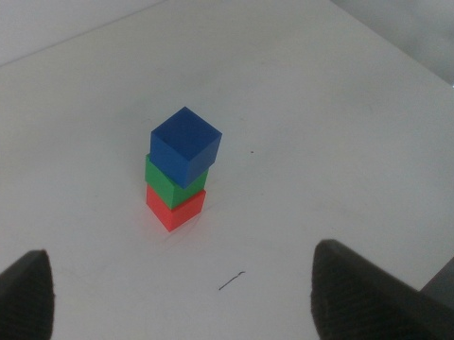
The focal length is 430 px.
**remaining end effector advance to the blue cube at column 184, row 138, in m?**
0.301 meters

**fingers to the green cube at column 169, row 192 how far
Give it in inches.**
13.4 inches

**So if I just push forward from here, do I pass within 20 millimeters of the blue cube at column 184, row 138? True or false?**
false

